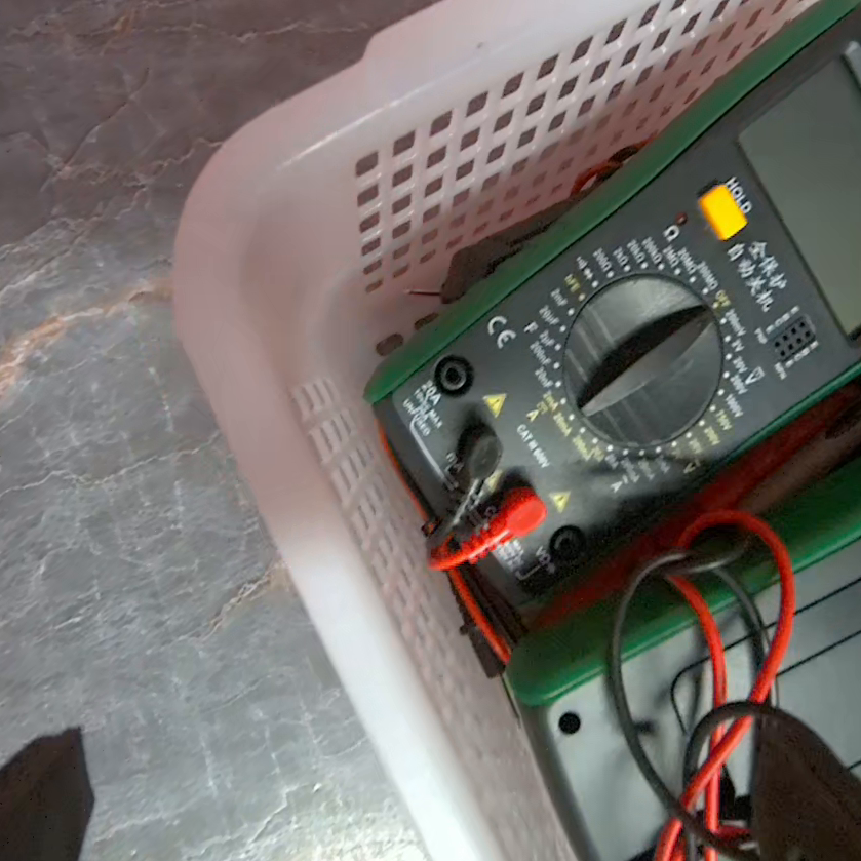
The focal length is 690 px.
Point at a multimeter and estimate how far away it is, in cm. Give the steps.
Position in the image: (782, 238)
Opposite edges: (596, 187), (775, 428)
Apparent size = sqrt((775 - 596)^2 + (428 - 187)^2) = 300 px
Actual size ≈ 8.0 cm
Distance = focal length * actual size / apparent size = 690 * 8.0 / 300 = 18.4 cm
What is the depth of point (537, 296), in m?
0.182
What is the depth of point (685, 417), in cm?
18.9
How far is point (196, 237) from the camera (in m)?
0.141
